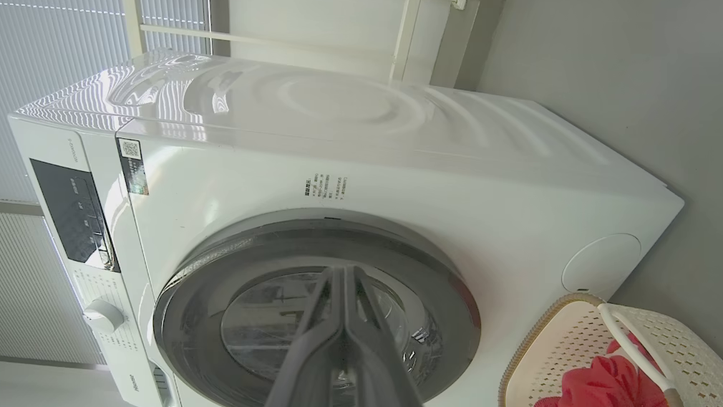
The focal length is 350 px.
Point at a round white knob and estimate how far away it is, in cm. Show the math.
Position in the image: (104, 316)
Edge pixels: (90, 303), (115, 329)
Apparent size = √((115 − 90)² + (329 − 303)²) = 36 px
True size ≈ 5.3 cm
Distance = focal length × true size ÷ apparent size = 350 × 5.3 ÷ 36 = 51.5 cm
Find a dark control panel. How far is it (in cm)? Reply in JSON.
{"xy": [71, 210], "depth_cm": 42.7}
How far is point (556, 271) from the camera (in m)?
0.47
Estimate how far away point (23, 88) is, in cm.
121.9
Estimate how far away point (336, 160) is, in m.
0.39
